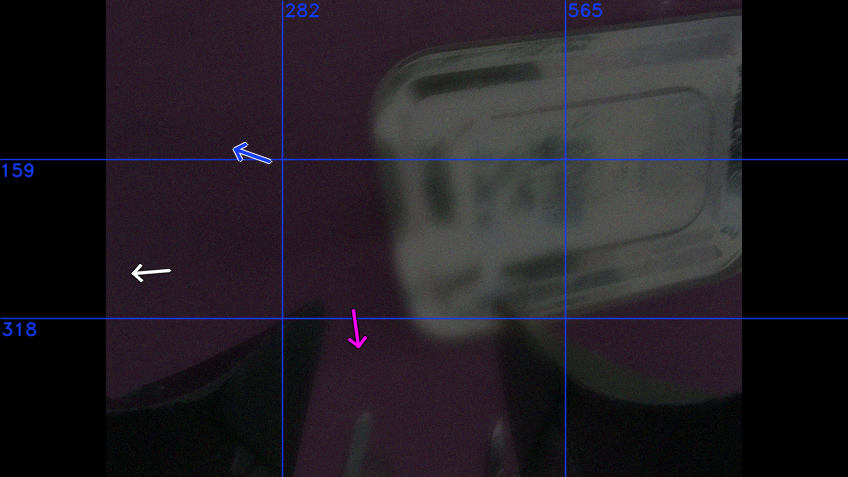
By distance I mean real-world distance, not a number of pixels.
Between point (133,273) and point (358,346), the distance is 12.6 cm.
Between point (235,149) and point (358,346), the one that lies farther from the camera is point (358,346).
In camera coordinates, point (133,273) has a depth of 20.0 cm.
